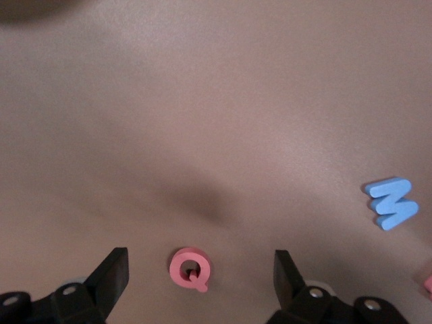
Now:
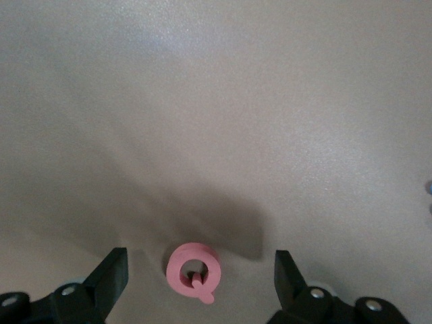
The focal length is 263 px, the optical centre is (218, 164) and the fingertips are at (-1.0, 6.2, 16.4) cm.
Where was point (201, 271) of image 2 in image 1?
[196, 269]
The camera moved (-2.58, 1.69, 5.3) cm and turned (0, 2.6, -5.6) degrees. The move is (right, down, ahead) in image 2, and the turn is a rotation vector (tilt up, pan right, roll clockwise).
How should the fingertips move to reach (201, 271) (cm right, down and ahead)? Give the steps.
Same point in image 1: (196, 269)
Lens distortion: small
With the camera's turn undone = (196, 269) rotated by (0, -2.6, 5.6) degrees = (174, 266)
Parallax in x = 174 - 201 = -27 px
Pixels from centre = 174 - 218 = -44 px
Depth = (focal length * move right - pixels from centre * move ahead) / parallax = (263 * (-2.58) - (-44) * 5.3) / (-27) = (-678.54 - (-233.2)) / (-27) = -445.34 / (-27) = 16.5 cm
Right of the camera = (x - centre x) * depth / focal length = (201 - 218) * 16.5 / 263 = -1.1 cm
Down from the camera = (y - centre y) * depth / focal length = (271 - 164) * 16.5 / 263 = 6.7 cm
Offset = (right, down, depth) - fingertips = (-1.1, 6.7, 16.5) - (-1.0, 6.2, 16.4) = (-0.1, 0.5, 0.1) cm
Between the fingers? yes
